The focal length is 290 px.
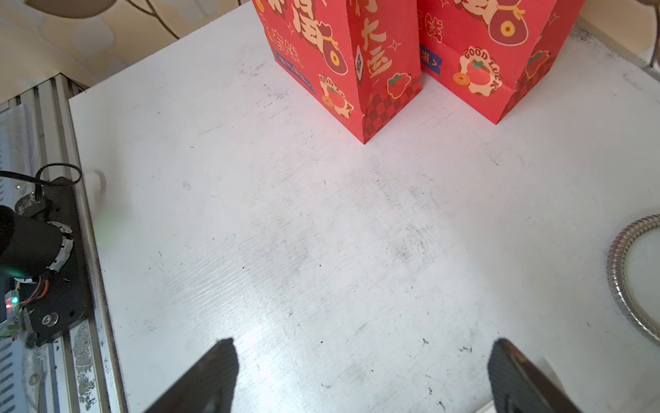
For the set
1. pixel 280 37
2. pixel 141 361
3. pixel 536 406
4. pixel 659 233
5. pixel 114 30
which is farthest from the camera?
pixel 114 30

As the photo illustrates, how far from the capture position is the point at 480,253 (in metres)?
0.291

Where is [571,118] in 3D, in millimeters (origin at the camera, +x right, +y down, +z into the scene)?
(291, -99, 315)

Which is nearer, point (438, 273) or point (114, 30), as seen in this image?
point (438, 273)

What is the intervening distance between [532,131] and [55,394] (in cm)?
59.4

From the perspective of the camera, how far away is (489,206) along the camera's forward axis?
304 millimetres

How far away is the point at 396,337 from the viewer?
0.285 metres

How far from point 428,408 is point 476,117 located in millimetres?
302

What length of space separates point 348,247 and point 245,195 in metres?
0.150

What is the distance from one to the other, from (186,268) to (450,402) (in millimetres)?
312

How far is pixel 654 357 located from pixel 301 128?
1.400 ft

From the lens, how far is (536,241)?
281mm

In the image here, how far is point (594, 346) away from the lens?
0.791ft

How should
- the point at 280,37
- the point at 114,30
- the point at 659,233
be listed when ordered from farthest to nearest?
the point at 114,30 → the point at 280,37 → the point at 659,233

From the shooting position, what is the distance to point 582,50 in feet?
1.116

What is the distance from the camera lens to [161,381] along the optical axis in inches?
12.94

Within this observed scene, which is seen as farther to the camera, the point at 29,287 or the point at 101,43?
the point at 101,43

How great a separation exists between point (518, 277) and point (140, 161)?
498mm

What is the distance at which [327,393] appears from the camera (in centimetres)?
28.5

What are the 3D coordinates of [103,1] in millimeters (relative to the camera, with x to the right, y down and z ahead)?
(-360, -308, 497)

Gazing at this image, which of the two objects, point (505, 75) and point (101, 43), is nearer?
point (505, 75)

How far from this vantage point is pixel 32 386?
0.354 meters

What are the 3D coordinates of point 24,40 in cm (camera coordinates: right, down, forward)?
(-46.4, -23.8, 49.2)
